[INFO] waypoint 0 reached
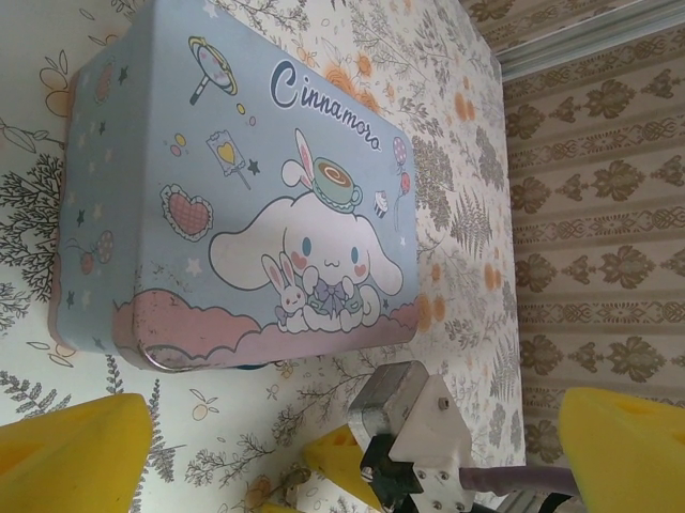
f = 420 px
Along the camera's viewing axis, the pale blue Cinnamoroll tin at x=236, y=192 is 15 cm out.
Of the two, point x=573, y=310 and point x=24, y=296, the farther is point x=573, y=310.
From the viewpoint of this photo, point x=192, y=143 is 14 cm away.
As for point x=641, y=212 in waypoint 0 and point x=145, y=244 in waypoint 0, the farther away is point x=641, y=212 in waypoint 0.
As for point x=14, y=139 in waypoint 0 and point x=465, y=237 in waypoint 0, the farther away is point x=465, y=237 in waypoint 0.
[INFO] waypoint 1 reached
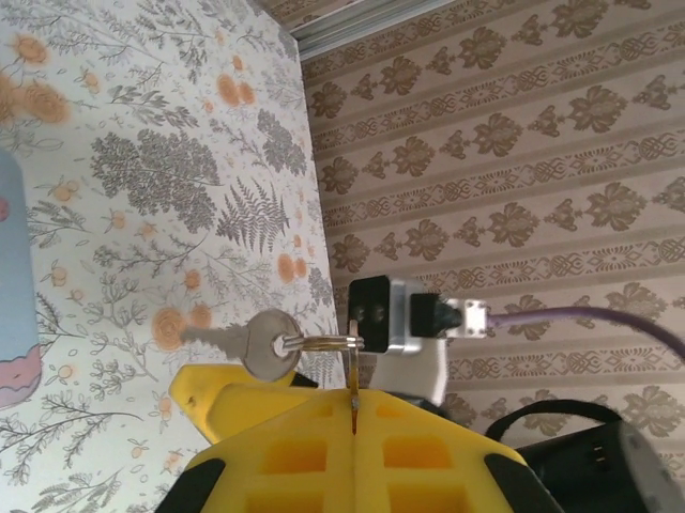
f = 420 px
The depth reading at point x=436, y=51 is 68 cm.
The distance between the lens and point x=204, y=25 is 49 cm.
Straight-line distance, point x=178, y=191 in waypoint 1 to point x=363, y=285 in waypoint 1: 27 cm.
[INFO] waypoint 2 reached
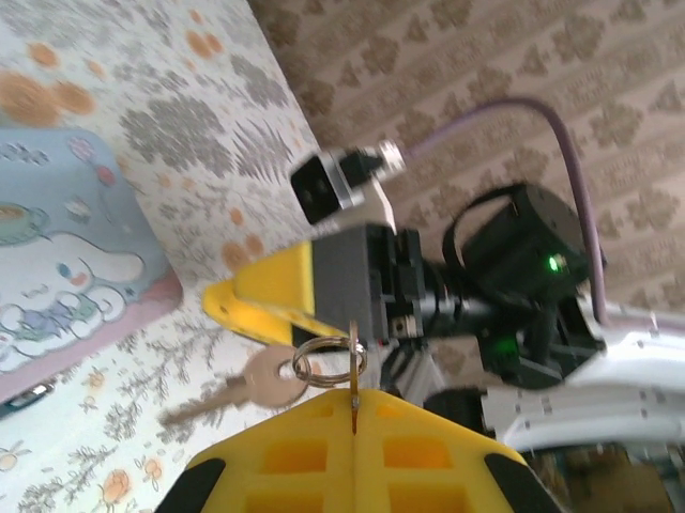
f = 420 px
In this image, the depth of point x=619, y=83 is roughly 61 cm.
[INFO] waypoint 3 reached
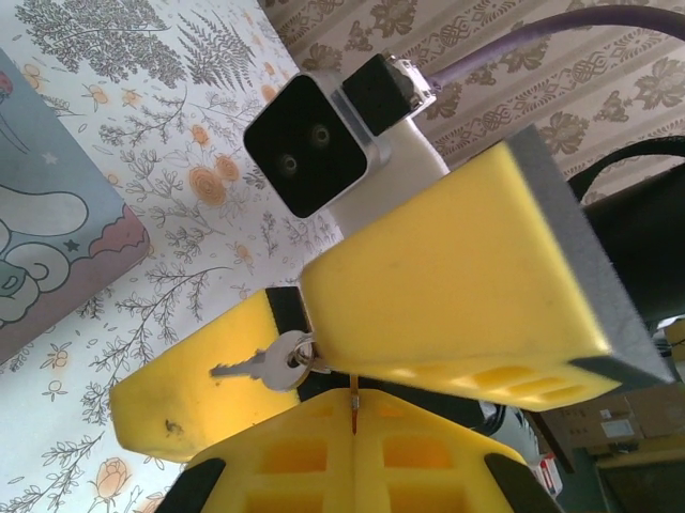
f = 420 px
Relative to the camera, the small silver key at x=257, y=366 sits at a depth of 13 cm.
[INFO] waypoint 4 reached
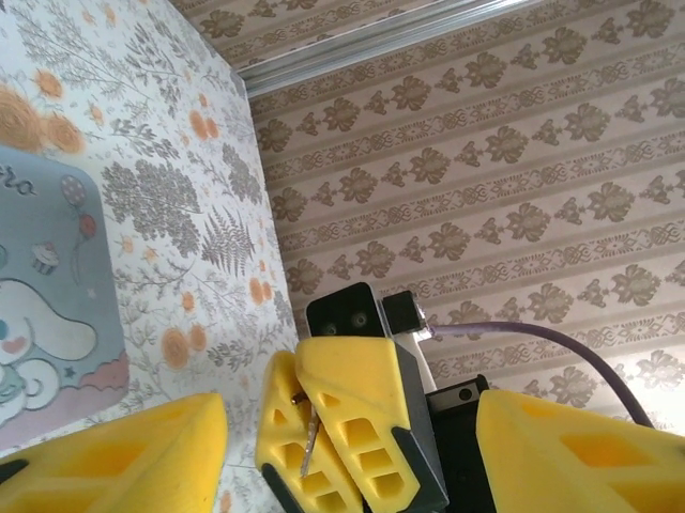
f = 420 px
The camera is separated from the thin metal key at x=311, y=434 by 13 cm.
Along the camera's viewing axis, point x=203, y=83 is 59 cm out.
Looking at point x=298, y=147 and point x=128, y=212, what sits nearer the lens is point x=128, y=212.
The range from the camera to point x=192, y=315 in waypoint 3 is 31 cm.
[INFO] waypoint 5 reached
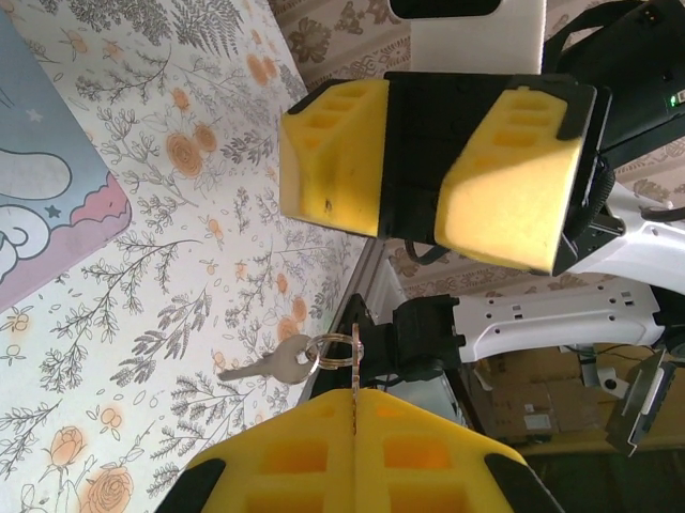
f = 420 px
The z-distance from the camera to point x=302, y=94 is 63 cm.
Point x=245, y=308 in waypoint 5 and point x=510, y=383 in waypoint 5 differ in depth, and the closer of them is point x=245, y=308 in waypoint 5.
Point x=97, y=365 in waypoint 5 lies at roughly 25 cm from the camera.
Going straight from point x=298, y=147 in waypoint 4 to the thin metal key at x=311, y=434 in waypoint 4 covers 73 cm.
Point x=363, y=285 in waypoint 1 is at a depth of 23 cm.
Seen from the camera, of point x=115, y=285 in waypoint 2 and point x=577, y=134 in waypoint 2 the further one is point x=577, y=134 in waypoint 2.
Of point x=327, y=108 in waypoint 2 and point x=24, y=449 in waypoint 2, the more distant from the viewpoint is point x=327, y=108 in waypoint 2.
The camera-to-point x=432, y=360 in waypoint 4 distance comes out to 72 cm.
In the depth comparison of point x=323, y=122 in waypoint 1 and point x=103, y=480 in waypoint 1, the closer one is point x=103, y=480 in waypoint 1.
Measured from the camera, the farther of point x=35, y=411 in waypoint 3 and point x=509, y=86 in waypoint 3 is point x=509, y=86 in waypoint 3.
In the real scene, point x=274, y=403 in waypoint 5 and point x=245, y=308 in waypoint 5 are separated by 9 cm, point to point.
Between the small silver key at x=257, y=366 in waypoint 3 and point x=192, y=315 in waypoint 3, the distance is 20 cm.
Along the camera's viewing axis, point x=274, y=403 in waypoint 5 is 38 cm out.
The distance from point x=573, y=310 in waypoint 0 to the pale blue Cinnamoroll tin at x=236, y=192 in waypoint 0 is 69 cm.
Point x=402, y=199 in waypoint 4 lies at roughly 75 cm from the camera.
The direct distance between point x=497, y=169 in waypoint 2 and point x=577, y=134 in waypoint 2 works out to 13 cm.
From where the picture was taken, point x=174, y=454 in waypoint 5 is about 28 cm away.
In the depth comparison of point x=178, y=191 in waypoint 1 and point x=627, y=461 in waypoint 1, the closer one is point x=627, y=461 in waypoint 1.
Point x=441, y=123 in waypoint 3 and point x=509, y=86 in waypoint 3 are 11 cm apart.
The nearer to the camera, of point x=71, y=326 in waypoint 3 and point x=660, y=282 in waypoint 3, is point x=660, y=282 in waypoint 3.
